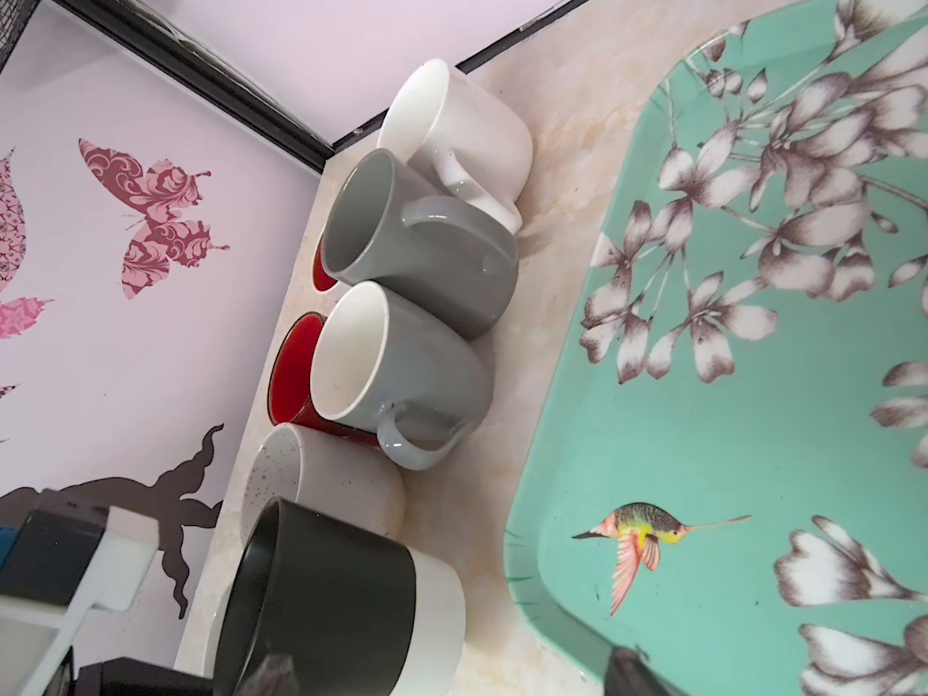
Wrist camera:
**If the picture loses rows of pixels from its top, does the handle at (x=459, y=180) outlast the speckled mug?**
no

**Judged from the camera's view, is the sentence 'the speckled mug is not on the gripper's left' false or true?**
false

